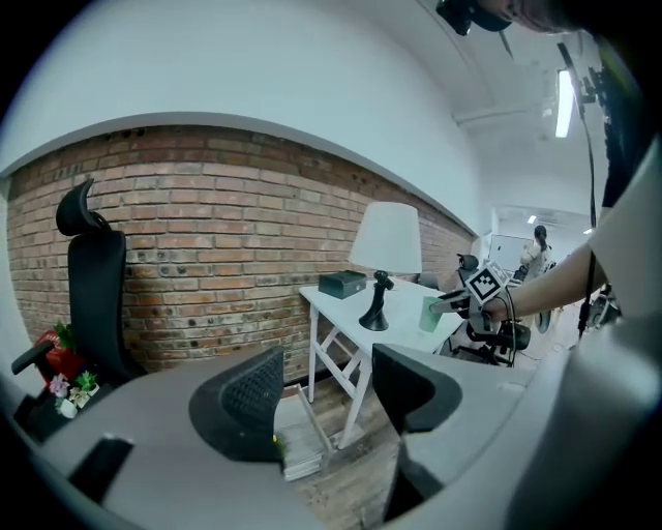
**Question:** From where the camera is, is the lamp at (x=385, y=248) the more distant one compared to the spot at pixel (x=236, y=232)? Format: JSON
**Answer:** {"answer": false}

**Question:** the depth at the spot at pixel (x=447, y=281)? (in centimeters) Format: JSON
**Answer:** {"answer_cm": 201.1}

**Question:** Determine the distance from the lamp at (x=385, y=248) to the spot at pixel (x=250, y=277). (in centimeters) Format: JSON
**Answer:** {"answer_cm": 58.6}

**Question:** Estimate, in the real 3D scene, the distance from the spot at pixel (x=447, y=281) to the spot at pixel (x=236, y=232). (in centimeters) Format: JSON
**Answer:** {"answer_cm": 257.1}

**Question:** distance camera the spot at pixel (x=368, y=171)
(in centimeters) Format: JSON
**Answer:** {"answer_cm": 89.4}

